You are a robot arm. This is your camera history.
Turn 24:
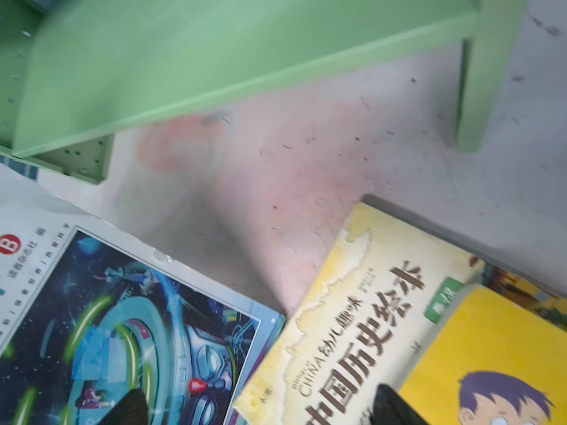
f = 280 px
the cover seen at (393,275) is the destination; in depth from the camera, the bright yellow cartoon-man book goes farther
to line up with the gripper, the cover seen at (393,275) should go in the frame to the left.
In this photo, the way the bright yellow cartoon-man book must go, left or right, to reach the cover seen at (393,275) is left.
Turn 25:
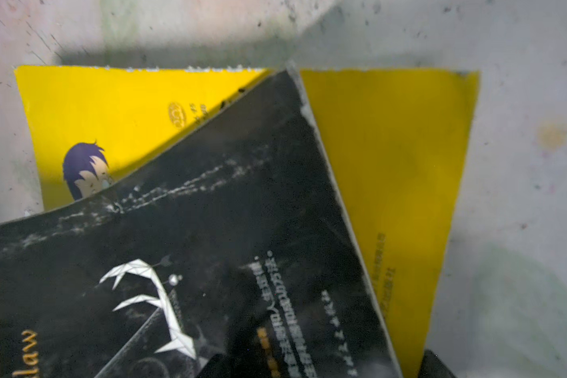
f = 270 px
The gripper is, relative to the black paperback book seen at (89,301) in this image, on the right.
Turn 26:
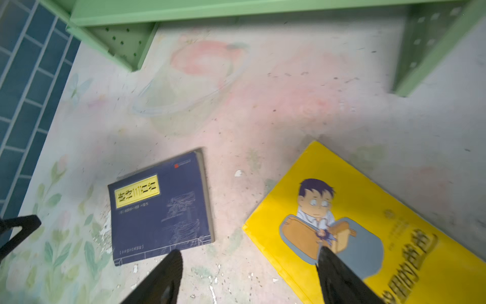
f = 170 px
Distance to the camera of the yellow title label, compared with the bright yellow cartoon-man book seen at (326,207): farther.
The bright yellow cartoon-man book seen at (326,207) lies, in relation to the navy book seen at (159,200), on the right side of it in the image.
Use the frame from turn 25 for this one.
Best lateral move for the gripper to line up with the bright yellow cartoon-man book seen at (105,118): left.
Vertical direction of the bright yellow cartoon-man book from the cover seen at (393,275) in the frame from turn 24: down
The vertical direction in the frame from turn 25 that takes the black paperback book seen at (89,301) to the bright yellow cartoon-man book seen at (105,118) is up.
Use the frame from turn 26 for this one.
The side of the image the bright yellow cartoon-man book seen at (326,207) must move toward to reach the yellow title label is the left.
